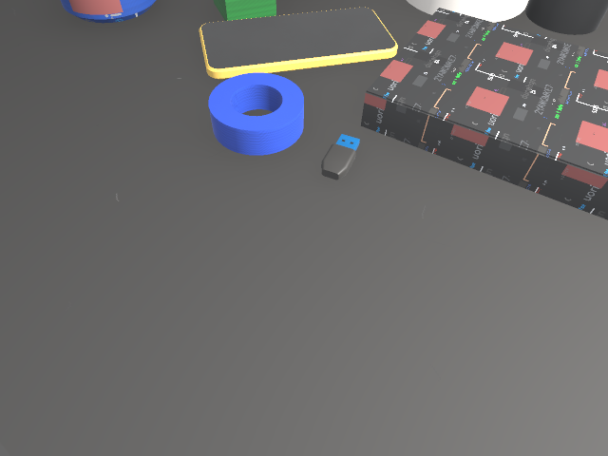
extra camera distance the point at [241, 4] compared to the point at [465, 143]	100 millimeters.
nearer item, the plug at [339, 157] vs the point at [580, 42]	The plug at [339, 157].
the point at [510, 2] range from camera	365 millimeters.
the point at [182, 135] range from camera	278 millimeters.
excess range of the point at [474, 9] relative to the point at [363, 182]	110 millimeters.
